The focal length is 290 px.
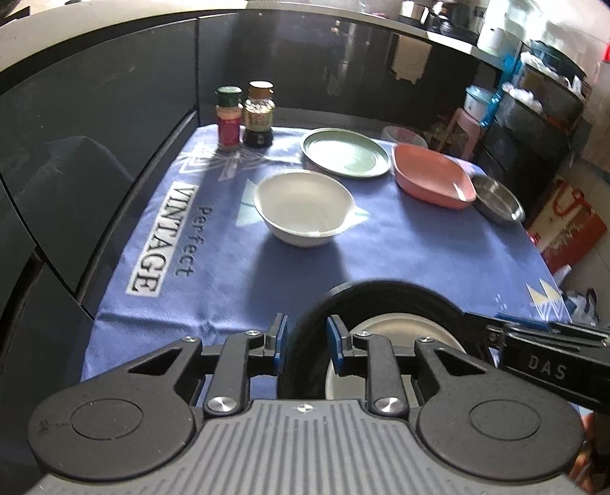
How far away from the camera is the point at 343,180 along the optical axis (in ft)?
1.295

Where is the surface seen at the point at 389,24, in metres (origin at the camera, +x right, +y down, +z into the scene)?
(0.464, -1.274, 1.148)

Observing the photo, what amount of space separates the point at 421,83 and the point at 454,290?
1603 mm

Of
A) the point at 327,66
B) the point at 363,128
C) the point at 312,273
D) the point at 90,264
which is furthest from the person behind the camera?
the point at 363,128

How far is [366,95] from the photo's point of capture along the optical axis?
1.519 meters

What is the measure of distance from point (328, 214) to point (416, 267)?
0.115 metres

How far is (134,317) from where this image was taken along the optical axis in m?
0.219

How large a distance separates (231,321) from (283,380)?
9.0cm

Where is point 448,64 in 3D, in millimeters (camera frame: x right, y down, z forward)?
(855, -1141, 1271)

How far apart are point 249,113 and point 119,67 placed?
0.260 m

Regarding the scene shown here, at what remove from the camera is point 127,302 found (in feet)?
0.746

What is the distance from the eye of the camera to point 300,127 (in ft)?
5.265

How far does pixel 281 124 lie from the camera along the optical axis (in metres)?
1.601

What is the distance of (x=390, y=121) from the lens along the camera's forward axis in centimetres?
162.6

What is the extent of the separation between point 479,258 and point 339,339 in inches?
12.18

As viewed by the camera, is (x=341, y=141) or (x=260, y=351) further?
(x=341, y=141)

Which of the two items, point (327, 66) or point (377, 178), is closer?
point (377, 178)

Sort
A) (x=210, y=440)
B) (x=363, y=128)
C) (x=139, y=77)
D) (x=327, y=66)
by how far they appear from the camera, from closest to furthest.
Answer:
(x=210, y=440)
(x=139, y=77)
(x=327, y=66)
(x=363, y=128)

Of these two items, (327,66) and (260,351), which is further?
(327,66)

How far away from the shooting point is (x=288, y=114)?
64.13 inches

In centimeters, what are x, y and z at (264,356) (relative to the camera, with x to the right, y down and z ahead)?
(-1.5, 3.7, 10.0)

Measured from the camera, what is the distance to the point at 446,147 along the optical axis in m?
1.358

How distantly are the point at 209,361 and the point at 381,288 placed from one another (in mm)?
159
